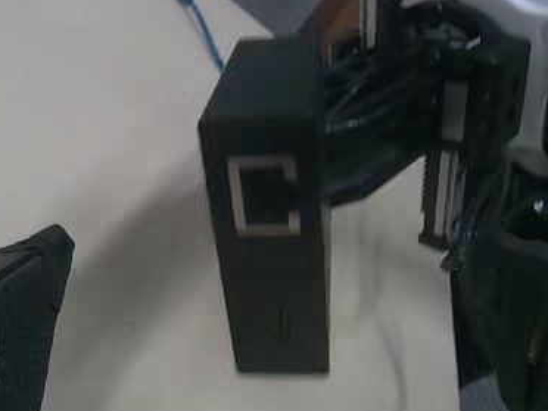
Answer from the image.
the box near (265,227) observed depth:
10.2 centimetres
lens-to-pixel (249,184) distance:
9.8 centimetres
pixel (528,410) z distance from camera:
8.5 centimetres
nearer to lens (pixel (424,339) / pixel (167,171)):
pixel (167,171)
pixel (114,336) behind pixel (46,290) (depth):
11.2 centimetres
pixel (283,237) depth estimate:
10.2 centimetres
